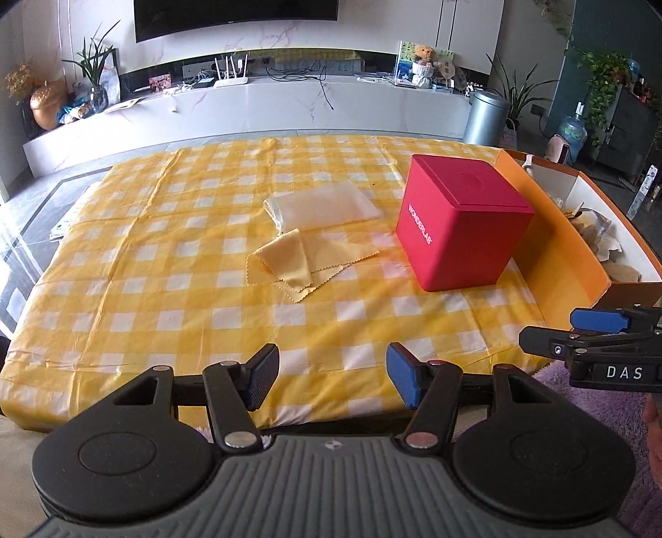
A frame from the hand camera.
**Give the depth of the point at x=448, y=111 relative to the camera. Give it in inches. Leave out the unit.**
67.7

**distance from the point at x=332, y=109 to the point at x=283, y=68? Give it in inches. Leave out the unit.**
17.8

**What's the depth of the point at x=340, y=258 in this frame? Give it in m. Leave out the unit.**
0.378

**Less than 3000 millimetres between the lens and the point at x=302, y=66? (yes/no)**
Yes

